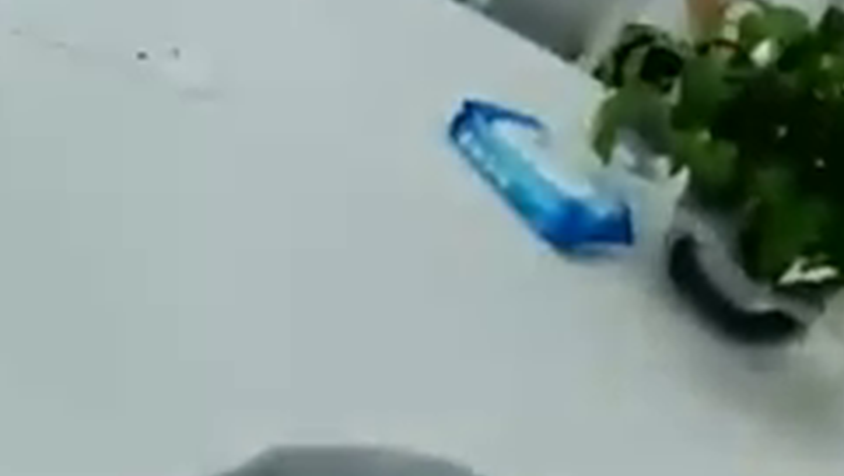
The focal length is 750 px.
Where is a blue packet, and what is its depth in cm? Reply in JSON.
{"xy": [579, 215], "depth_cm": 60.2}
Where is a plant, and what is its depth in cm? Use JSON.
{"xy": [828, 148], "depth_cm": 58.7}
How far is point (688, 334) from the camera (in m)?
0.638
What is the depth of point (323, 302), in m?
0.375
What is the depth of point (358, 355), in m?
0.361
